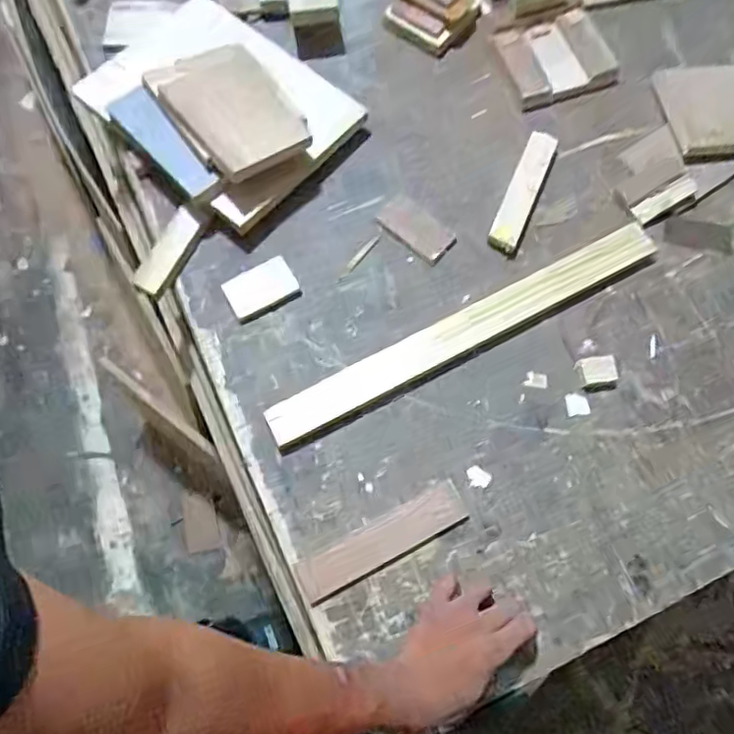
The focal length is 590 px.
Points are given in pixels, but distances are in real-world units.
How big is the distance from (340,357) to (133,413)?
986 mm

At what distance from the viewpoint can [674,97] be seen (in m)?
0.739

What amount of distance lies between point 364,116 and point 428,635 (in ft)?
1.893

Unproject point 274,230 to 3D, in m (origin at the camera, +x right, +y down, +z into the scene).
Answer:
(-0.108, -0.158, 0.688)

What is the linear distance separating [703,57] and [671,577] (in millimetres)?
639

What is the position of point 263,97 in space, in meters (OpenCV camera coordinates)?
(-0.120, -0.311, 0.687)

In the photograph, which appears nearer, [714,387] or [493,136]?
[714,387]

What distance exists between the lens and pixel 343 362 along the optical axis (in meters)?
0.647

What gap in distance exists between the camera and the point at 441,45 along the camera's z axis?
77.3cm

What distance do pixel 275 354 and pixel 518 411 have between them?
0.885 feet

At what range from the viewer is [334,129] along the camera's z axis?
0.710 metres

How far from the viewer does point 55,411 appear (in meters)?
1.570

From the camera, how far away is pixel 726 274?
0.677 metres

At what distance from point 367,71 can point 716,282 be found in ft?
1.627

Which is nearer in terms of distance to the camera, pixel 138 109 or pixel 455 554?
pixel 455 554

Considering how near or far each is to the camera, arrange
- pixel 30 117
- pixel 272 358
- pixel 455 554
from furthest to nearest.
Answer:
pixel 30 117, pixel 272 358, pixel 455 554

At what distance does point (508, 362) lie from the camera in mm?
646

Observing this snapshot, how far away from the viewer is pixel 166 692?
31.2 centimetres

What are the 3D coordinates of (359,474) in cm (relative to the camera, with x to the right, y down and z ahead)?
(-0.8, 11.1, 61.3)

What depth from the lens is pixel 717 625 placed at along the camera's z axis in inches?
54.58

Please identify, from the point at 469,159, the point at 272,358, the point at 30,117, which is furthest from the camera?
the point at 30,117

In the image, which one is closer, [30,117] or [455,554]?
[455,554]

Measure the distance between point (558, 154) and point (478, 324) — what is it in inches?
9.79
